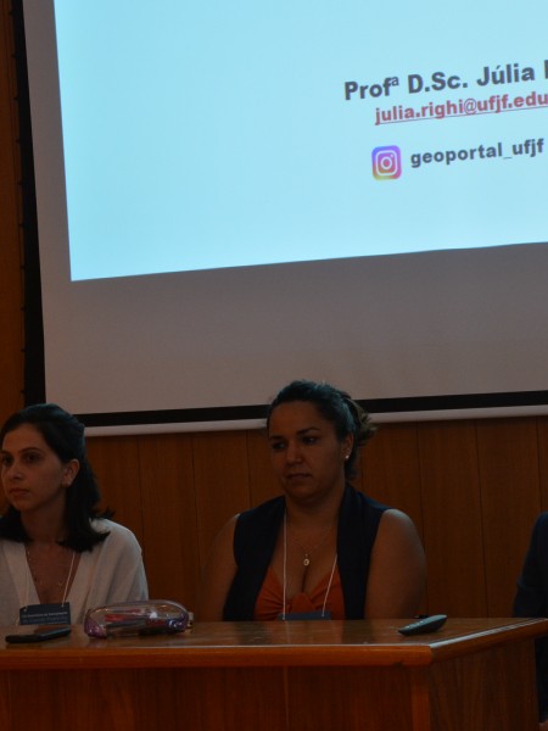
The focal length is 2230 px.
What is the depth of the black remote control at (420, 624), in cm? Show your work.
Edges: (398, 631), (446, 620)
Physical size across the line of sight ~ 7.9 cm
Size in pixels = sqrt((446 - 398)**2 + (631 - 620)**2) = 49 px
Distance from the camera = focal length * physical size / size in pixels = 2230 * 7.9 / 49 = 359.5 cm
